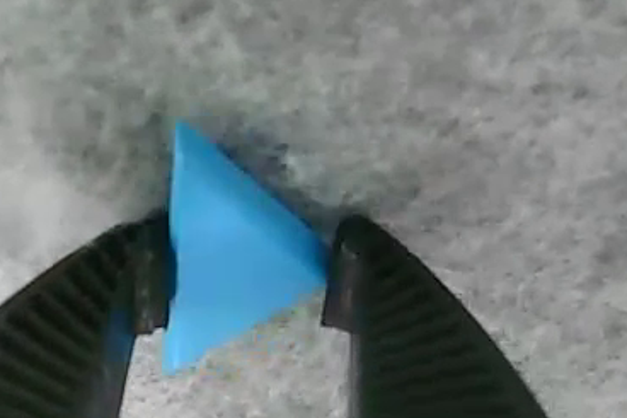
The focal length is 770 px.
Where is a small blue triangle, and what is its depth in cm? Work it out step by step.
Pixel: (234, 249)
Opposite edges: (170, 247), (325, 253)
Span in the image = sqrt((325 - 170)^2 + (253 - 247)^2) = 155 px
Real span: about 2.4 cm
Depth = focal length * real span / span in the image = 770 * 2.4 / 155 = 11.9 cm
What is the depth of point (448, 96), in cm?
10.6
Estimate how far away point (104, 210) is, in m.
0.12
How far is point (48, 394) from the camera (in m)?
0.09
